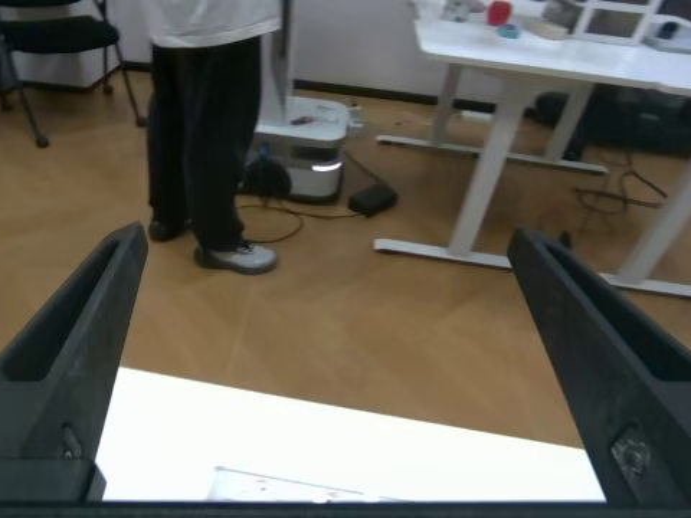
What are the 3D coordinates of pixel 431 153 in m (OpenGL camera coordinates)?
(0.433, 0.546, -2.459)

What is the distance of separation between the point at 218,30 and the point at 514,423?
3.974 feet

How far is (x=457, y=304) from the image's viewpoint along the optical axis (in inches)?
61.40

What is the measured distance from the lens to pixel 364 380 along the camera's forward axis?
1261mm

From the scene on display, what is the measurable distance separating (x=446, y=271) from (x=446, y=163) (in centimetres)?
88.3

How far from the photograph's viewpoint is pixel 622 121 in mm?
2748

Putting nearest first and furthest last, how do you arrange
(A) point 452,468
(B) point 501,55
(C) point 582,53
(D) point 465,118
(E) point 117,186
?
1. (A) point 452,468
2. (B) point 501,55
3. (C) point 582,53
4. (E) point 117,186
5. (D) point 465,118

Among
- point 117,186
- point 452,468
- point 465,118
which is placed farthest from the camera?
point 465,118

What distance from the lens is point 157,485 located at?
11.25 inches

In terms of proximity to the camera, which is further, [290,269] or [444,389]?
[290,269]

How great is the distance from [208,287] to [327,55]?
2074 millimetres

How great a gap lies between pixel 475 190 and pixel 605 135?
1706 millimetres

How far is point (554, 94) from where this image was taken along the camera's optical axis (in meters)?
2.98

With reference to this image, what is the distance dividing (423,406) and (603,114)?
2271 millimetres

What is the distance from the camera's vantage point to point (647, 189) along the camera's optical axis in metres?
2.45

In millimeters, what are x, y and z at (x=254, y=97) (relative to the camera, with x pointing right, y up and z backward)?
(-244, 431, -1214)

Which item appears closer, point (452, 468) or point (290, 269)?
point (452, 468)

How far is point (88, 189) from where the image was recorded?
1.77 metres

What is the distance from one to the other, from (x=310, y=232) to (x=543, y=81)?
2.908ft

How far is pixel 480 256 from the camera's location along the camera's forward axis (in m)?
1.74

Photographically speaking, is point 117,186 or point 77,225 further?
point 117,186

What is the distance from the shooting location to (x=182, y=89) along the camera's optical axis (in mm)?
1195

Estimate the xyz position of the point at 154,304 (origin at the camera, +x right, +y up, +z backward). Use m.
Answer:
(-0.578, -0.137, -1.353)
